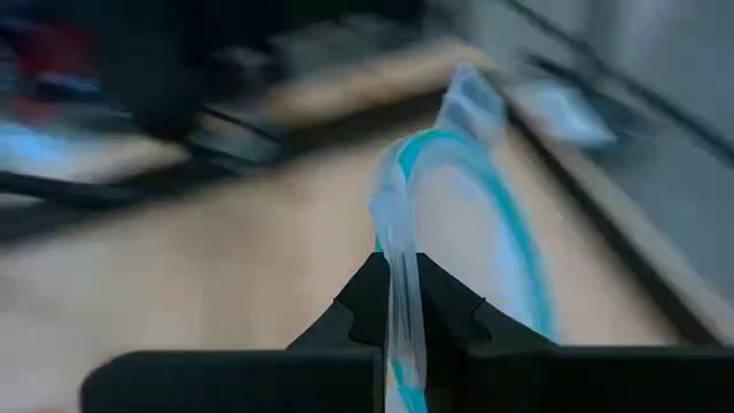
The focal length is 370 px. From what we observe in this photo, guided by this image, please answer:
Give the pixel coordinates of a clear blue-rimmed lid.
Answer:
(442,230)

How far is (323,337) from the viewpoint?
60mm

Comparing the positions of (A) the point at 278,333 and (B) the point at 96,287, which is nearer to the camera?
(A) the point at 278,333

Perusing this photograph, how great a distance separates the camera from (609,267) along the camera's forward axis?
0.30 m

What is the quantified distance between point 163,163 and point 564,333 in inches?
21.15

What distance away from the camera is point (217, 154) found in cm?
47.2

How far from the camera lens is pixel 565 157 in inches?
15.12

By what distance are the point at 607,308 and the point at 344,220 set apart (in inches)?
9.81

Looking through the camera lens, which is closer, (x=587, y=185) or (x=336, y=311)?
(x=336, y=311)

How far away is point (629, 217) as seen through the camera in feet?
1.06

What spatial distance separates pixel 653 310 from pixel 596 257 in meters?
0.06

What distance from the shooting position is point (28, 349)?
0.38 m

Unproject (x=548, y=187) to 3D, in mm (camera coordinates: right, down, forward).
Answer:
(185, -20, 372)

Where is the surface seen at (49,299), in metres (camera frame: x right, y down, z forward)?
(-0.365, 0.107, 0.426)

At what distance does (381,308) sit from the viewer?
7.1cm

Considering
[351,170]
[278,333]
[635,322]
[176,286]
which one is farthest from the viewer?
[351,170]

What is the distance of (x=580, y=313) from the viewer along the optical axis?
0.28m

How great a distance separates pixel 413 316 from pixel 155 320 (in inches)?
14.60
